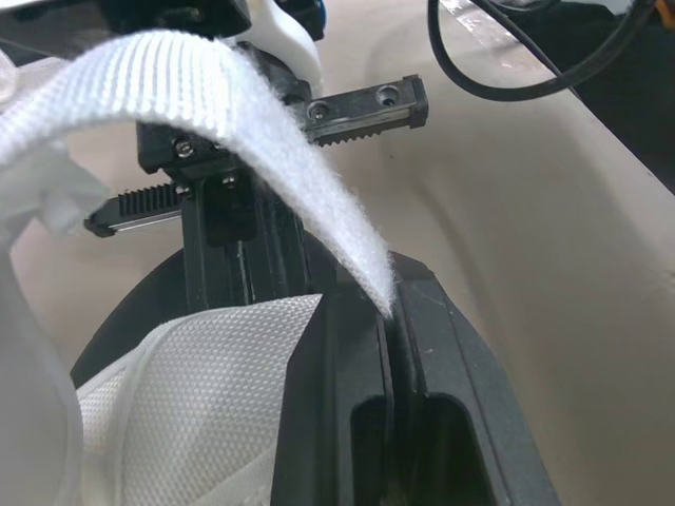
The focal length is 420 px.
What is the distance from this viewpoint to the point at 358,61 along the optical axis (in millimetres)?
260

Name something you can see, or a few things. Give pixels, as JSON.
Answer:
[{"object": "white strap", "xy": [211, 94]}]

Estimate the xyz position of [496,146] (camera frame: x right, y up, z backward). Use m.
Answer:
(0.078, 0.053, -0.208)

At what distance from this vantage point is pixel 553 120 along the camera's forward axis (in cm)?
21.8

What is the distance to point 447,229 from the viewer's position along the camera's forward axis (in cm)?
17.7

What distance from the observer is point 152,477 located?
85mm

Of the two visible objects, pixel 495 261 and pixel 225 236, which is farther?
pixel 495 261

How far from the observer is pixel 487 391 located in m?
0.058

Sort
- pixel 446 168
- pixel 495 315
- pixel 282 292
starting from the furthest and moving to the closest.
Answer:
1. pixel 446 168
2. pixel 495 315
3. pixel 282 292

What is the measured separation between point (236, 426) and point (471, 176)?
0.156 m

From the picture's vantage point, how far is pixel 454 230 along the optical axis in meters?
0.177

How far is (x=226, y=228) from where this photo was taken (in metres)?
0.119

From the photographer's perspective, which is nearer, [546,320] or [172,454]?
[172,454]

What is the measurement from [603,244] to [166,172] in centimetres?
16.8

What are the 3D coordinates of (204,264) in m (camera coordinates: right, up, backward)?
(-0.038, -0.004, -0.116)

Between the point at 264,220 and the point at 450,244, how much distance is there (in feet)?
0.282

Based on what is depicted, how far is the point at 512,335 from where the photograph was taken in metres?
0.146
